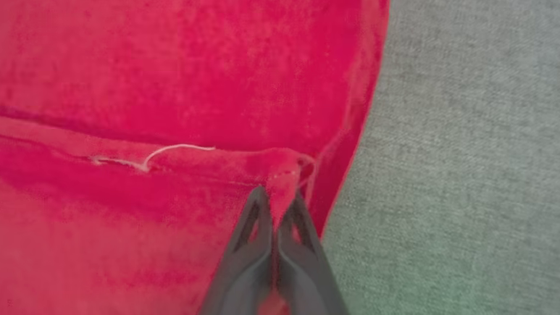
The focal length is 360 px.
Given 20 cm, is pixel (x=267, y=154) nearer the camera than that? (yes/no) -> Yes
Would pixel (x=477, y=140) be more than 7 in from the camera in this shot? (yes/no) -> No
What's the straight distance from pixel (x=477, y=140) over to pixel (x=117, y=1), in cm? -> 13.1 cm
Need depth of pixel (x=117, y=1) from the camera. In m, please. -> 0.125 m
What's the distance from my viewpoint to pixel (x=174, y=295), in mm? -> 111 mm
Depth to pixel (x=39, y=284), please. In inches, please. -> 4.6 in
